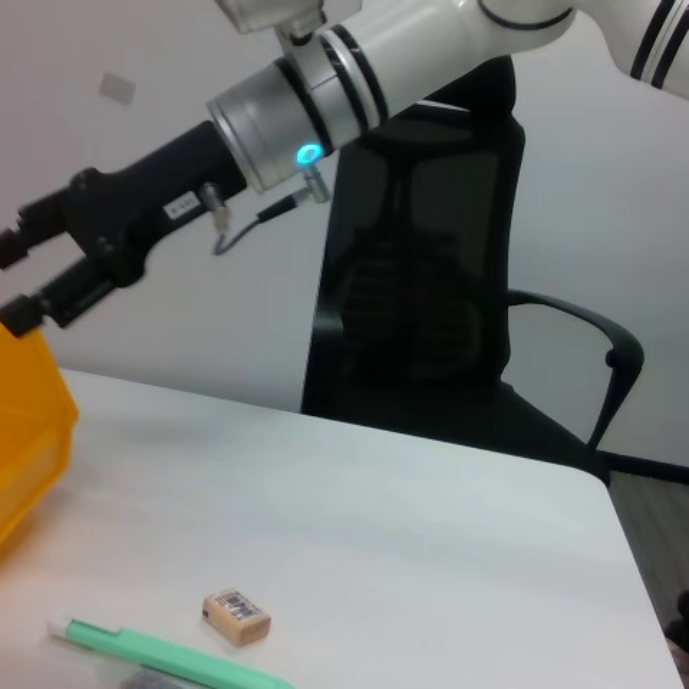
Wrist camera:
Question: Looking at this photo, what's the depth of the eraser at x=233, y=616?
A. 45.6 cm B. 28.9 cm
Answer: A

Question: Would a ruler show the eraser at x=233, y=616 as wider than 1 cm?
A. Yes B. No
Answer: A

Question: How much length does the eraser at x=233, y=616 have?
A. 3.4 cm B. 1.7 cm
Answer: A

